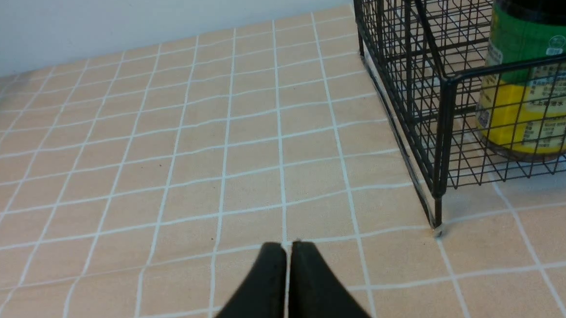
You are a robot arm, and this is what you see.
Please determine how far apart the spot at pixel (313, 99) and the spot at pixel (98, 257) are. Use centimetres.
Around 22.9 centimetres, point to point.
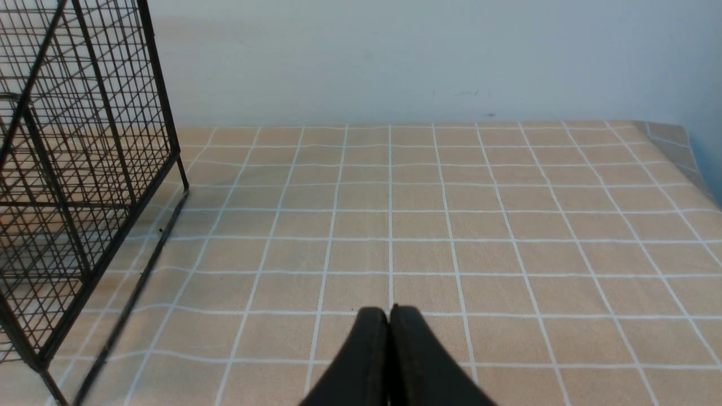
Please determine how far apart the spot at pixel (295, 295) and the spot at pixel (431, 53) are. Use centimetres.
Around 34.5 centimetres, point to point.
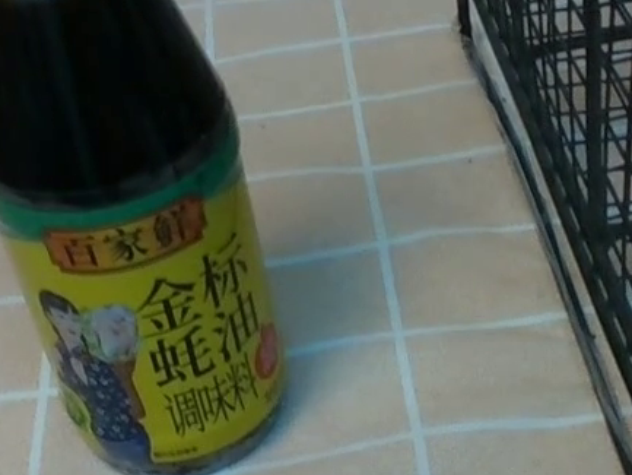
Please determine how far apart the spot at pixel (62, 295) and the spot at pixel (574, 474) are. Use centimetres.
Around 12.4 centimetres, point to point.
